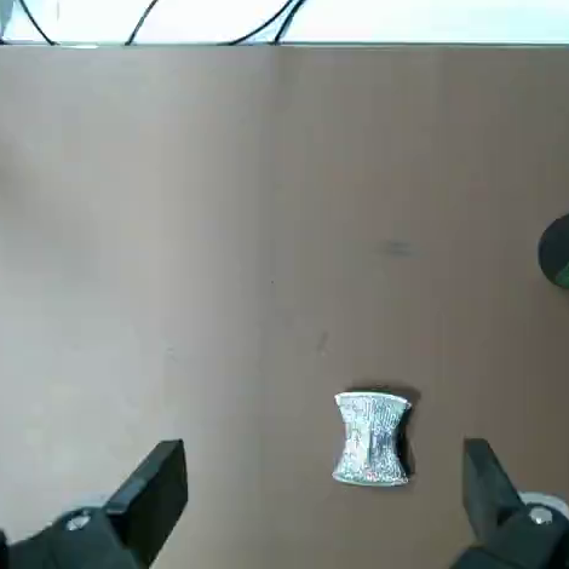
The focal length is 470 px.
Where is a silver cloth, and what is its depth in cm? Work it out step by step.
Position in the image: (372, 414)
Edges: (370, 486), (373, 392)
Span in the image = sqrt((373 - 370)^2 + (486 - 392)^2) = 94 px
Real span: about 11.8 cm
Distance from the camera = focal length * real span / span in the image = 470 * 11.8 / 94 = 59.0 cm
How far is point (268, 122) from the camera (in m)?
0.599
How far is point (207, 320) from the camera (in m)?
0.598
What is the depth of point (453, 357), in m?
0.595
